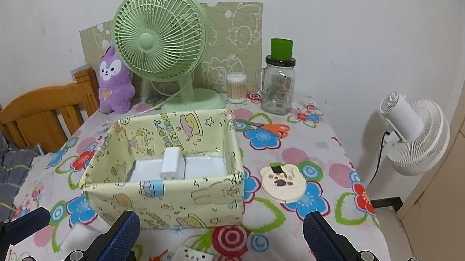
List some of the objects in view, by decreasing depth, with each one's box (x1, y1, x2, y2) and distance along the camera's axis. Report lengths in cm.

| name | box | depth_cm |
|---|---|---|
| purple plush toy | [98, 45, 135, 114] | 51.3 |
| cotton swab container | [226, 72, 247, 103] | 51.2 |
| glass mason jar | [255, 56, 295, 115] | 44.0 |
| orange scissors | [235, 119, 290, 138] | 43.6 |
| black round object | [265, 55, 296, 67] | 40.8 |
| cartoon coaster | [260, 164, 306, 204] | 31.0 |
| white rectangular box | [160, 147, 185, 180] | 29.2 |
| yellow fabric storage box | [79, 110, 244, 229] | 21.9 |

